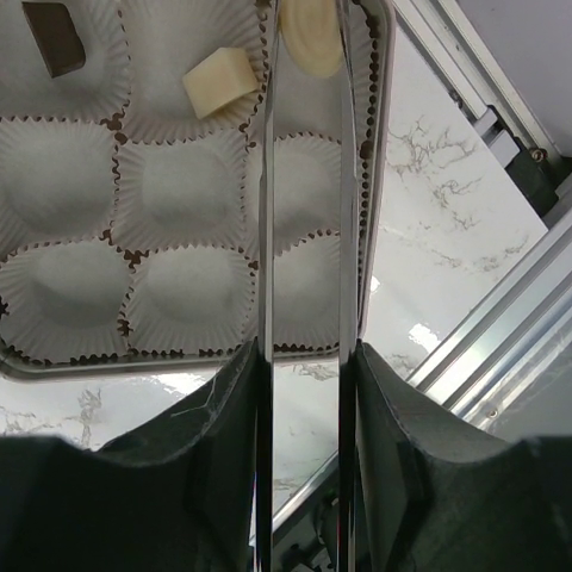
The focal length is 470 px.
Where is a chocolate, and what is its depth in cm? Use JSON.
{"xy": [50, 23], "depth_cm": 19.4}
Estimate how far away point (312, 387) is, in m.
0.319
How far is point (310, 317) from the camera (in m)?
0.277
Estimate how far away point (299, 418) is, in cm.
32.4
